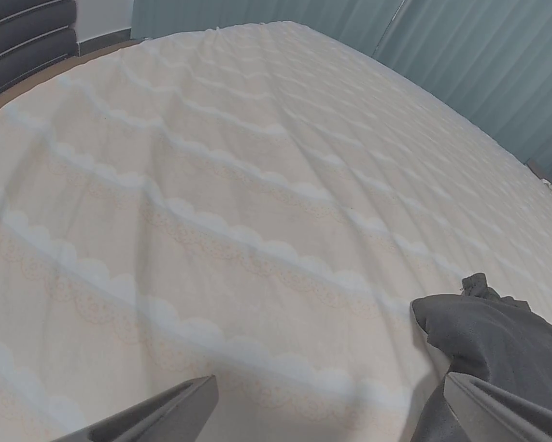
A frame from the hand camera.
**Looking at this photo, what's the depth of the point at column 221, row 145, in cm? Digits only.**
25.2

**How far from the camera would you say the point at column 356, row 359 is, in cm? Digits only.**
14.3

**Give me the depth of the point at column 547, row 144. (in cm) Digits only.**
106.9

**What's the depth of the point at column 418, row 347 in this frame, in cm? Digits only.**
15.8

